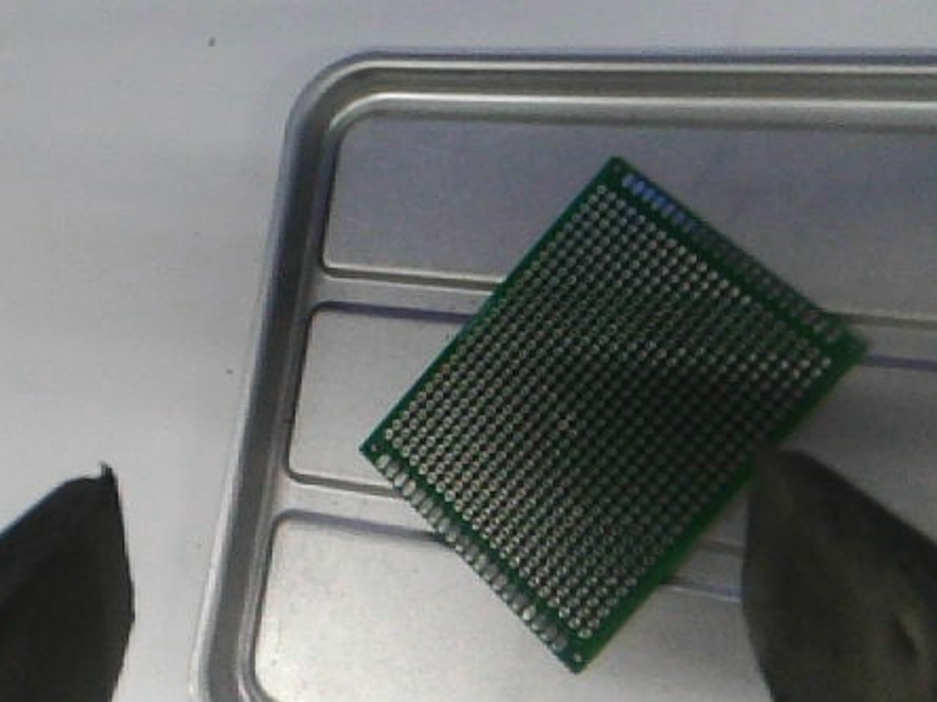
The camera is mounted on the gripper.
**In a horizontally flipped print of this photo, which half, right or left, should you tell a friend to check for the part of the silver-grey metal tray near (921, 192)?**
Left.

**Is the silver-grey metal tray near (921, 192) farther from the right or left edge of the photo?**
Left.

